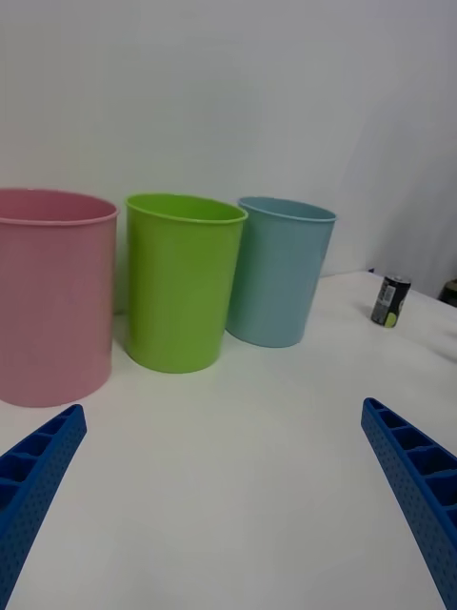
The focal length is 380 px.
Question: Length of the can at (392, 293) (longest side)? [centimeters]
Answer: 10.1 centimeters

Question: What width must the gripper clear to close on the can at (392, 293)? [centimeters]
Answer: 4.8 centimeters

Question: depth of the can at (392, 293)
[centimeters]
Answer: 71.8 centimeters

